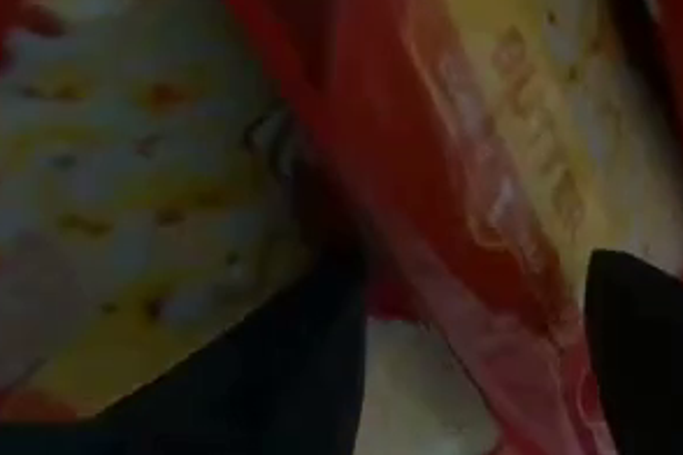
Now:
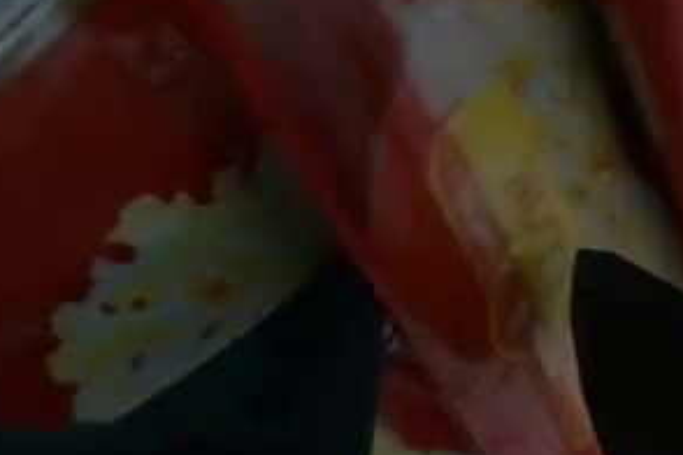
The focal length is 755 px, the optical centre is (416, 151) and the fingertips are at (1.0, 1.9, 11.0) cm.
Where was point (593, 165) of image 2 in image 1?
[586, 46]
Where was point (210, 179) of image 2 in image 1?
out of view
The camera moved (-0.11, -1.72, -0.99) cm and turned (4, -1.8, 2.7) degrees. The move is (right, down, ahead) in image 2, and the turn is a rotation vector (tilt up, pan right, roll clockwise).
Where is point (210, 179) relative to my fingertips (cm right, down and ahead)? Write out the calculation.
Match in image 1: out of view, so can't triangulate
Estimated depth ≈ 9.0 cm
Right of the camera = (x - centre x) * depth / focal length = (210 - 416) * 9.0 / 755 = -2.5 cm
Down from the camera = (y - centre y) * depth / focal length = (179 - 151) * 9.0 / 755 = 0.3 cm
From the fingertips = (right, down, depth) - fingertips = (-2.5, 0.3, 9.0) - (1.0, 1.9, 11.0) = (-3.5, -1.6, -2.0) cm
Between the fingers? no
